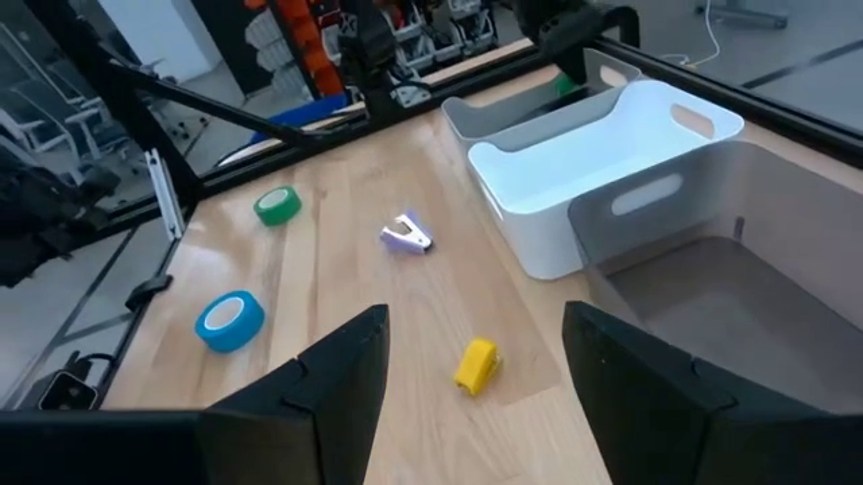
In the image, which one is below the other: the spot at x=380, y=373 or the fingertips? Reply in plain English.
The spot at x=380, y=373 appears below the fingertips in the image.

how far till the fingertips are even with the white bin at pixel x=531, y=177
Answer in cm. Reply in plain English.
Along the gripper's pointing direction, the white bin at pixel x=531, y=177 lies ahead of the fingertips by 34.8 centimetres.

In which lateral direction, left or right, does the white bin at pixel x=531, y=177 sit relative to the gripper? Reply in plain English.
For alignment with the white bin at pixel x=531, y=177, the direction of travel is right.

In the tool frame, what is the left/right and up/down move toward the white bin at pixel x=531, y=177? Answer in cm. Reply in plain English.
In gripper coordinates, pointing the fingers straight at the white bin at pixel x=531, y=177 calls for a shift of 9.1 centimetres to the right and 3.8 centimetres down.

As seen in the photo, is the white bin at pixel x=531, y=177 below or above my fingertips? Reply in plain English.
The white bin at pixel x=531, y=177 appears above the fingertips in the photo.

